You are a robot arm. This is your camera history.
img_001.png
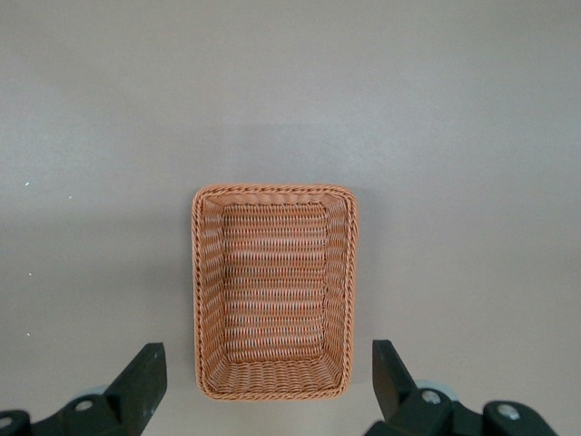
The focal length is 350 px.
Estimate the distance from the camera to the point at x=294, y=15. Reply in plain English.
54.1cm, roughly.

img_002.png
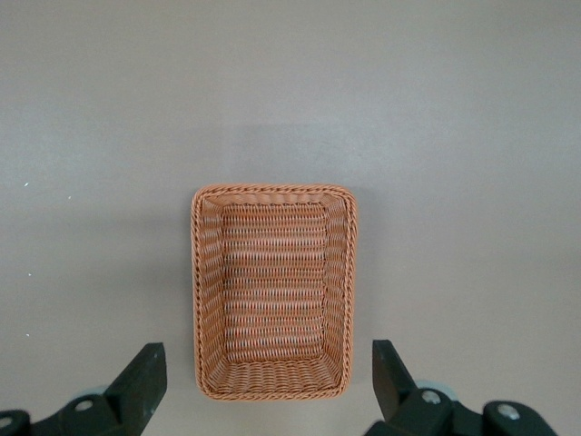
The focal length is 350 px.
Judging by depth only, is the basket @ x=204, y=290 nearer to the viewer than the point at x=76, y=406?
no

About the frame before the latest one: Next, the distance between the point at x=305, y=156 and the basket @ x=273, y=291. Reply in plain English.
Looks like 22.7cm.

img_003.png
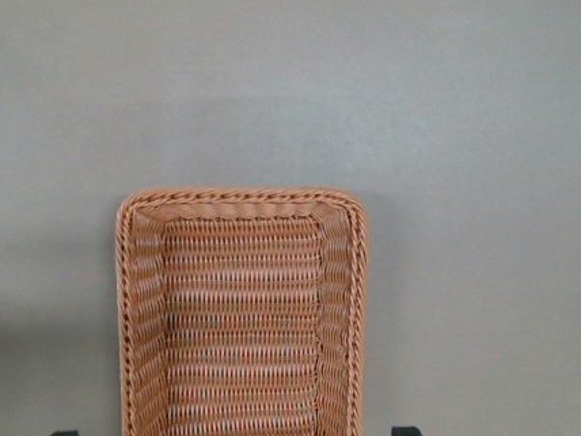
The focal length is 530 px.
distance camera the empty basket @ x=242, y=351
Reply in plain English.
Maybe 57.2cm.

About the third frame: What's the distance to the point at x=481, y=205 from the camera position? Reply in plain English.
58.4cm.

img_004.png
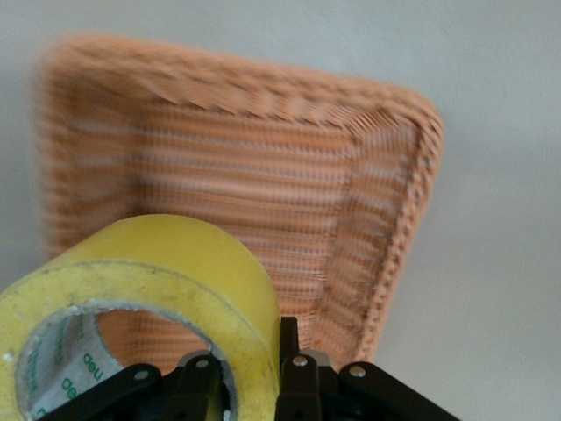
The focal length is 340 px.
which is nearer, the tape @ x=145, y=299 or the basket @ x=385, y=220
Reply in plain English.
The tape, by the look of it.

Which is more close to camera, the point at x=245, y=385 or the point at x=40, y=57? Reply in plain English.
The point at x=245, y=385, by the look of it.

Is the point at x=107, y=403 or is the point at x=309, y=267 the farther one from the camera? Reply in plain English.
The point at x=309, y=267, by depth.

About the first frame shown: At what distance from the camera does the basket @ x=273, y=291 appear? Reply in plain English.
Roughly 58.6cm.

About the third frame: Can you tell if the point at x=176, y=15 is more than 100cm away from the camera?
no

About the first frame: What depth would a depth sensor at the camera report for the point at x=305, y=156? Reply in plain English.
I'd say 56.9cm.

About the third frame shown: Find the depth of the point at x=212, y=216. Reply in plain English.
About 55.6cm.

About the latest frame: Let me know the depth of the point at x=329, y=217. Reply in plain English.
29.6cm or so.

